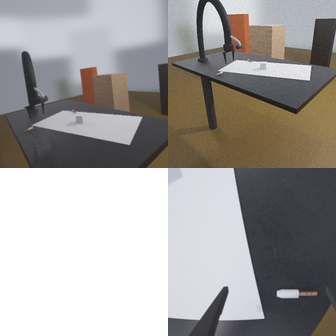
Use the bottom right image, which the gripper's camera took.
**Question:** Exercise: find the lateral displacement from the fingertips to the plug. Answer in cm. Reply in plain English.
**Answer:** Roughly 3 cm right for the plug.

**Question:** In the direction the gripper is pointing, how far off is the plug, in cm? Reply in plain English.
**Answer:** It's 8 cm.

